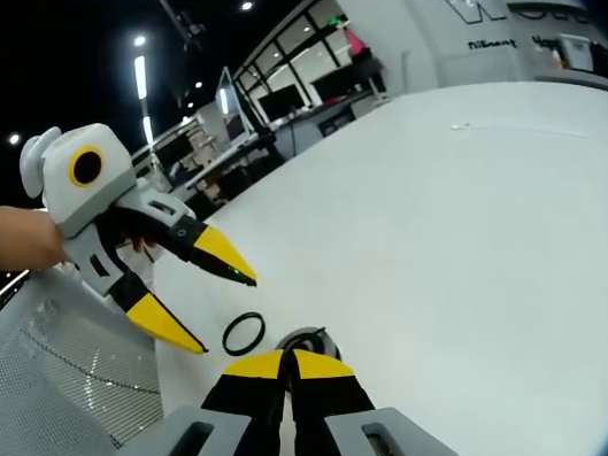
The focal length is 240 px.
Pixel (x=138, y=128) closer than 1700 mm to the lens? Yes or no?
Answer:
No
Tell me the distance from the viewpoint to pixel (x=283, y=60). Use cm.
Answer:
Approx. 318.3 cm
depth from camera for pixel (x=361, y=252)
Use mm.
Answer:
Approx. 216 mm
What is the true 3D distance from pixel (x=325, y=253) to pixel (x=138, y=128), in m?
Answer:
Approx. 4.391 m
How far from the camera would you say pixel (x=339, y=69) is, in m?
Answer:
Approx. 2.410 m
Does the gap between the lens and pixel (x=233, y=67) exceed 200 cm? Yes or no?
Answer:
Yes
